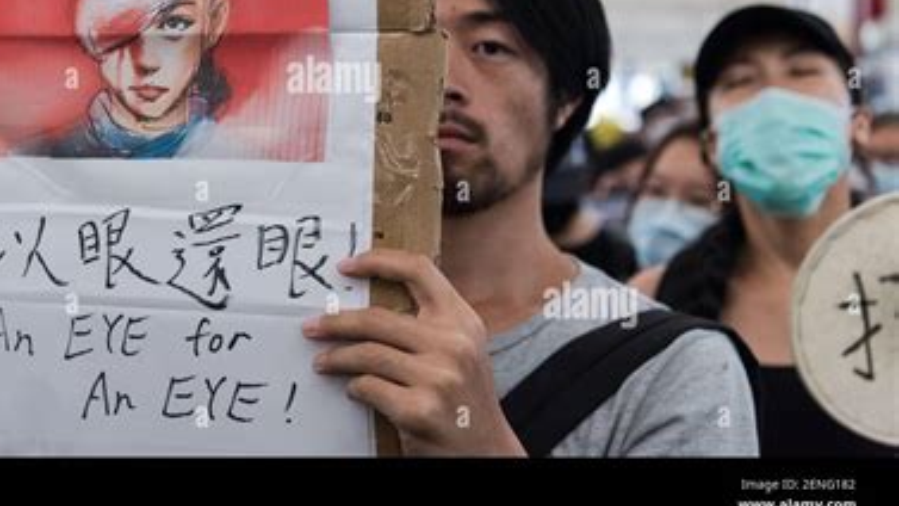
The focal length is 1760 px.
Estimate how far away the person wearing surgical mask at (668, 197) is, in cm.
356.8
